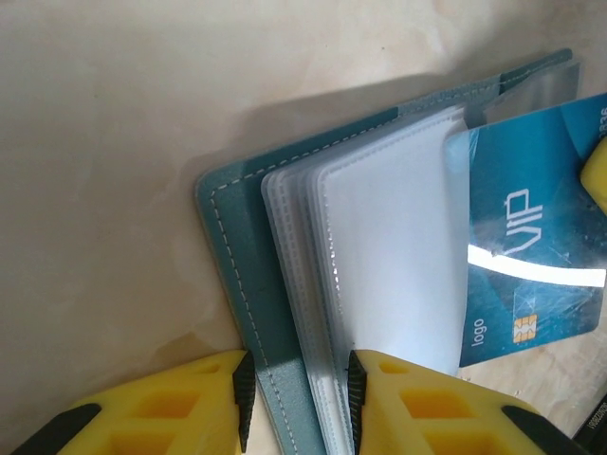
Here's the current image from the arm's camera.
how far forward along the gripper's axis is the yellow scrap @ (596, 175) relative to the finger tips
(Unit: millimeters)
32 mm

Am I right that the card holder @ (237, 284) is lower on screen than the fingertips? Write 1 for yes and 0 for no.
0

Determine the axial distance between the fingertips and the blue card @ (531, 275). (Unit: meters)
0.032 m

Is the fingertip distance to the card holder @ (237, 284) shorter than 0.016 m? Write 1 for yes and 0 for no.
0

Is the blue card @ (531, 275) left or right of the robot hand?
right

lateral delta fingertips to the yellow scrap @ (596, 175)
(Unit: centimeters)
8.3 cm right

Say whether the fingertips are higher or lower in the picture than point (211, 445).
higher

